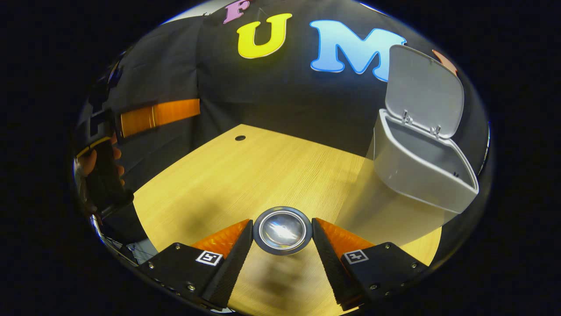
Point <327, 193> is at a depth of 0.365 meters.
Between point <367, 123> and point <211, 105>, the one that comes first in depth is point <367, 123>.
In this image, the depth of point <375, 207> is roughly 0.147 meters.
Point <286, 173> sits 0.432 meters from the camera.
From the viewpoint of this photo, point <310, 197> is 0.358 meters away.
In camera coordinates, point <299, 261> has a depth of 0.223 meters.
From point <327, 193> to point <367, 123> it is 0.306 meters.
